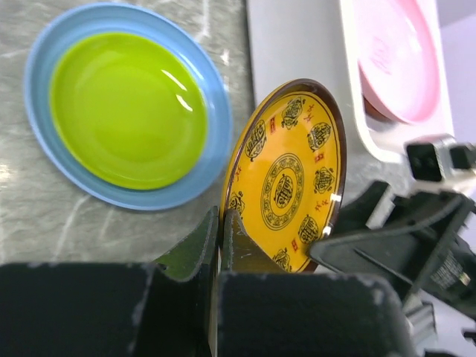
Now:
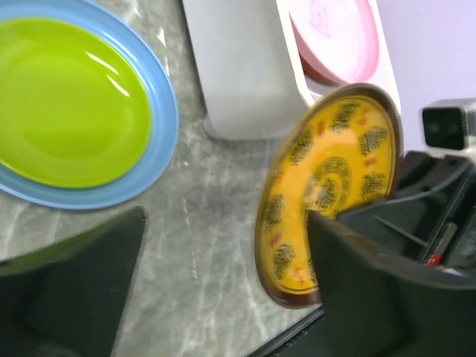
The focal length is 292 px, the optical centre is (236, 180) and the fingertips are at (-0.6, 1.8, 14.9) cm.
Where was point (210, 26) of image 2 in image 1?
[274, 53]
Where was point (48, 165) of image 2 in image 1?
[111, 164]
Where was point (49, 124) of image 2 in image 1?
[117, 127]
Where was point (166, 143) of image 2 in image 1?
[216, 159]
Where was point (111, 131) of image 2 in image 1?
[170, 140]
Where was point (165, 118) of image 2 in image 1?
[219, 134]
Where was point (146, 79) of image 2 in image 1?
[207, 96]
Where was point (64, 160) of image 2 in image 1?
[124, 161]
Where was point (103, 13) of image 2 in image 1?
[178, 33]
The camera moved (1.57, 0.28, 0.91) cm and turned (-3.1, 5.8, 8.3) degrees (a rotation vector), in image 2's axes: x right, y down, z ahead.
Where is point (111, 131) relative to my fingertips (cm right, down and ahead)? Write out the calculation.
Same point in image 1: (170, 140)
Lens distortion: small
With the camera's turn undone = (170, 140) rotated by (3.1, -5.8, -8.3) degrees = (131, 135)
Shift in x = 131 - 111 = 20 px
Pixels from centre = 131 - 236 = -105 px
Depth = (focal length × move right - pixels from centre × move ahead) / shift = (292 × 1.57 - (-105) × 0.91) / 20 = (458.44 - (-95.55)) / 20 = 553.99 / 20 = 27.7 cm
Right of the camera = (x - centre x) × depth / focal length = (111 - 236) × 27.7 / 292 = -11.9 cm
Down from the camera = (y - centre y) × depth / focal length = (131 - 180) × 27.7 / 292 = -4.6 cm
Offset = (right, down, depth) - fingertips = (-11.9, -4.6, 27.7) - (-0.6, 1.8, 14.9) = (-11.3, -6.4, 12.8) cm
Between the fingers? no
